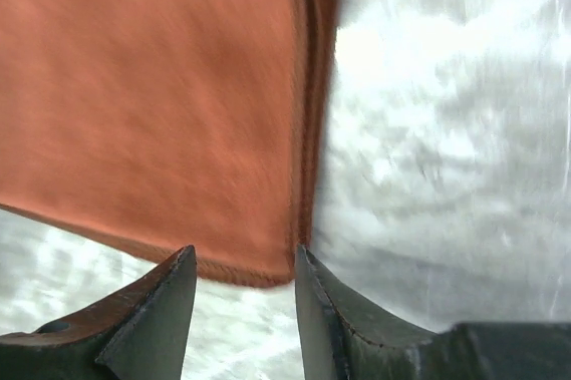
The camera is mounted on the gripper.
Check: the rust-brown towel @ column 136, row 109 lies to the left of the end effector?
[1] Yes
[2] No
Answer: [1] Yes
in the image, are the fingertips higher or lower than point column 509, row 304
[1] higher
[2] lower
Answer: [1] higher
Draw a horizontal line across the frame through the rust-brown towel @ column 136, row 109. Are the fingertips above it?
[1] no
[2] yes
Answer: [1] no
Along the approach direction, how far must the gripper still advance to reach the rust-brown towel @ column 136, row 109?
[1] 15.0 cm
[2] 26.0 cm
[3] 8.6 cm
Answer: [3] 8.6 cm
